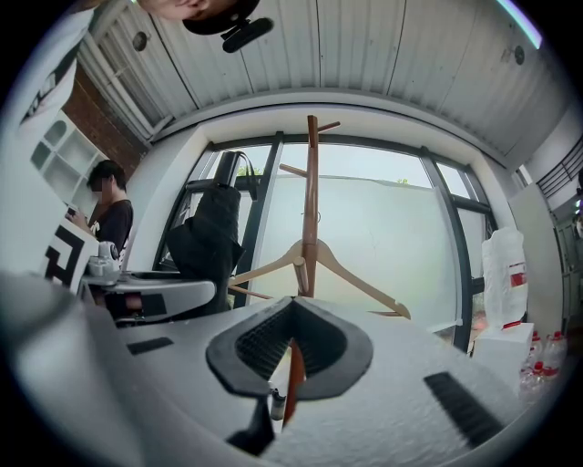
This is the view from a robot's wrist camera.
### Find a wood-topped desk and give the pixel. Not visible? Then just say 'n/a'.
n/a

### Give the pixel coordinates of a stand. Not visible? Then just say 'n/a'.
<311, 201>

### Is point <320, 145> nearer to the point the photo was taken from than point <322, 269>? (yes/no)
No

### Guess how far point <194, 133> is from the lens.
1.191m

